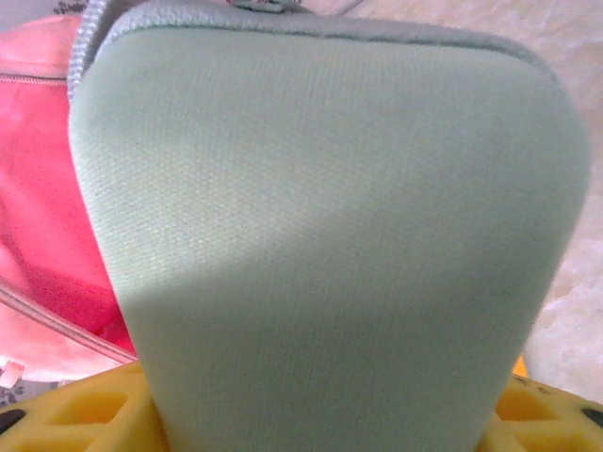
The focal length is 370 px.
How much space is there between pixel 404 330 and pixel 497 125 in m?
0.031

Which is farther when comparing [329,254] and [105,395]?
[105,395]

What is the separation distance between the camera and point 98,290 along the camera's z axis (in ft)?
0.900

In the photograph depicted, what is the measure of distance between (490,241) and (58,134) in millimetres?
259

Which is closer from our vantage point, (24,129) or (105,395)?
(105,395)

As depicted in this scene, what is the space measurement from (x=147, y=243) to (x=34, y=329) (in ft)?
0.769

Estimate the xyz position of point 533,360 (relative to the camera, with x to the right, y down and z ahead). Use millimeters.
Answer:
(185, 104, 293)

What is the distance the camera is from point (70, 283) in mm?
259

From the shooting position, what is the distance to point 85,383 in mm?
74

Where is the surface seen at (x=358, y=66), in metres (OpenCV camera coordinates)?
(0.008, -0.023, 0.052)

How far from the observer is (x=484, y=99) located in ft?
0.163

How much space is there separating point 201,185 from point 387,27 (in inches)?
1.42

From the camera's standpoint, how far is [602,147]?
0.304 metres

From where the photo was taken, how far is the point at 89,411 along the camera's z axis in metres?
0.067

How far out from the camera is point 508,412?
0.068m

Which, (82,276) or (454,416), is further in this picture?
(82,276)

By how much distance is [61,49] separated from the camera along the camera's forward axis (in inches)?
8.68

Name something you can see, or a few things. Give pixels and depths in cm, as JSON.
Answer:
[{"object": "student bag", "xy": [43, 199], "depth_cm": 23.4}, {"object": "pouch", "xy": [330, 217], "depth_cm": 4.9}]
